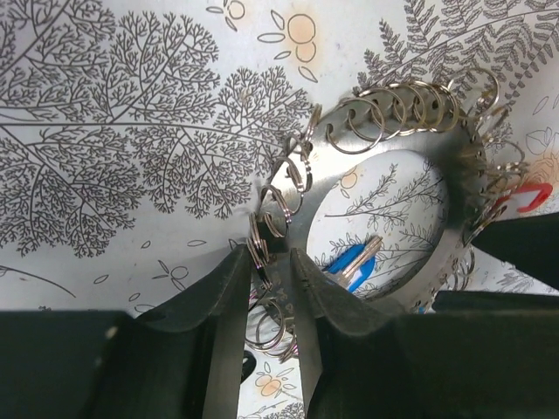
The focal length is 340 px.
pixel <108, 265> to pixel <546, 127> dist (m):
0.246
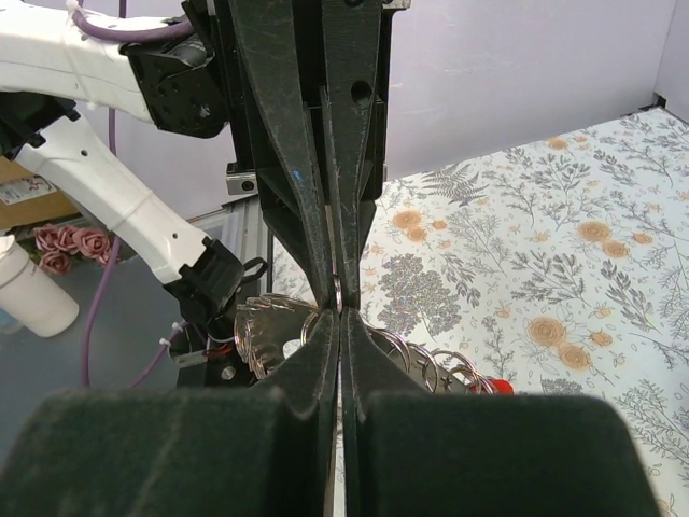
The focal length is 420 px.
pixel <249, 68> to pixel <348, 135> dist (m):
0.042
